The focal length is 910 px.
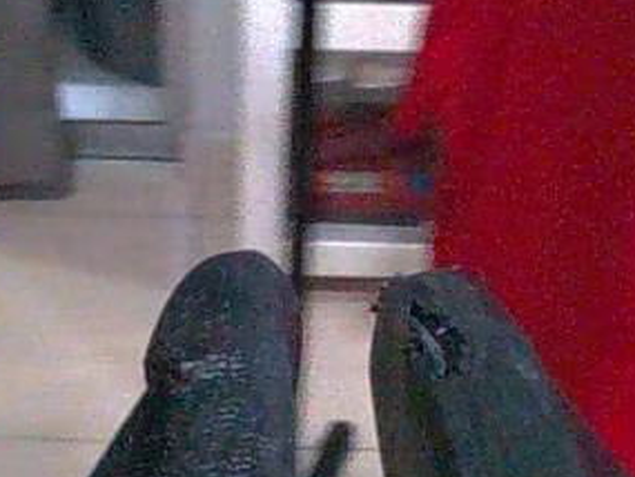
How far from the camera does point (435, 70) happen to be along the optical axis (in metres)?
0.757

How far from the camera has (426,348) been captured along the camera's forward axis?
0.252 ft

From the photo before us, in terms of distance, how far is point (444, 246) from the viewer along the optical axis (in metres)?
0.827

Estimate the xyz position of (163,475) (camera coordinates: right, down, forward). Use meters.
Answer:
(-0.011, 0.017, 0.063)

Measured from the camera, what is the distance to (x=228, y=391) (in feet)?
0.231

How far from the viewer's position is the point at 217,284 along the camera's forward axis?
0.087 m

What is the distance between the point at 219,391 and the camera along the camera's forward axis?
0.230 feet

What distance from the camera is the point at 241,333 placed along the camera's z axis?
0.254 ft

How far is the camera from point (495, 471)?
2.56 inches

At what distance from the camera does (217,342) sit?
2.97 inches

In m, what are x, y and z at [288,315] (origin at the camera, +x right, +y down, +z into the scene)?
(-0.003, 0.007, 0.087)
